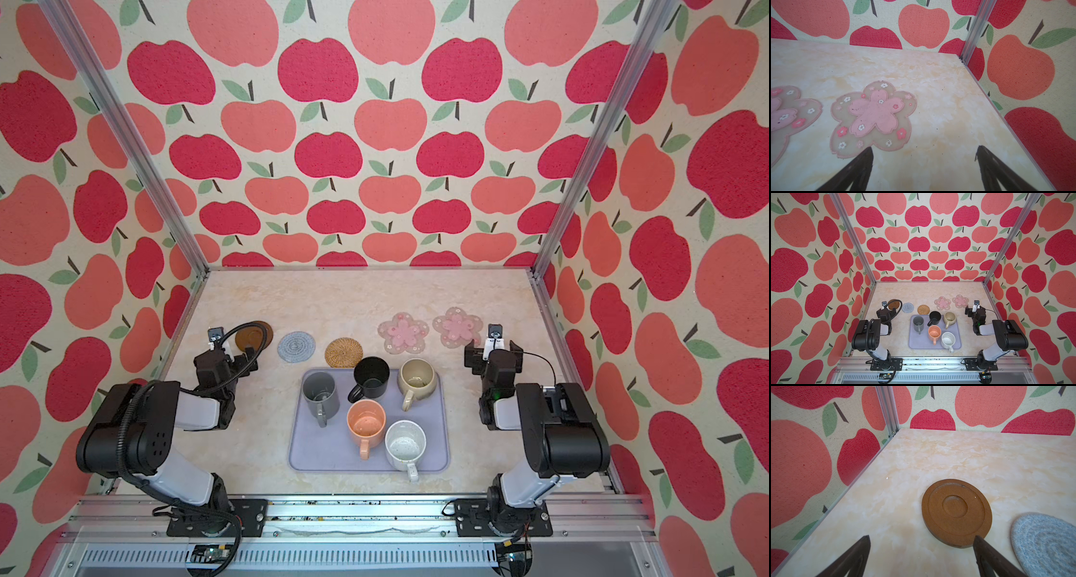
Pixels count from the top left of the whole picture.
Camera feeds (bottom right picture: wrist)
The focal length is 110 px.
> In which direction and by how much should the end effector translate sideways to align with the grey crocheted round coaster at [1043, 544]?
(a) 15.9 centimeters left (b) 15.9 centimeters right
b
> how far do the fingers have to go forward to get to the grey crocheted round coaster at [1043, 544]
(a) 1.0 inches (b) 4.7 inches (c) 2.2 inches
a
